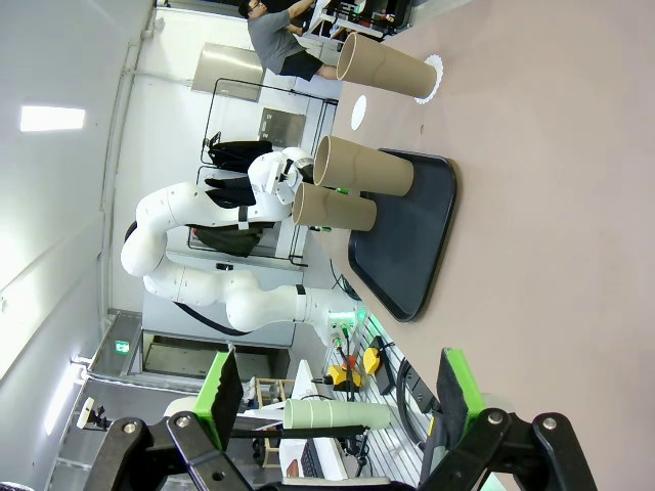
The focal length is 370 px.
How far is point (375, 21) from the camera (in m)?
2.633
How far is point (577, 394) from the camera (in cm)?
26.6
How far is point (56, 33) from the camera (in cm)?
176.4
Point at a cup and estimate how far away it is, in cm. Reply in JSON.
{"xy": [346, 164], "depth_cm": 56.7}
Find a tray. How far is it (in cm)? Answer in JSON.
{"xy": [394, 258], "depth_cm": 65.1}
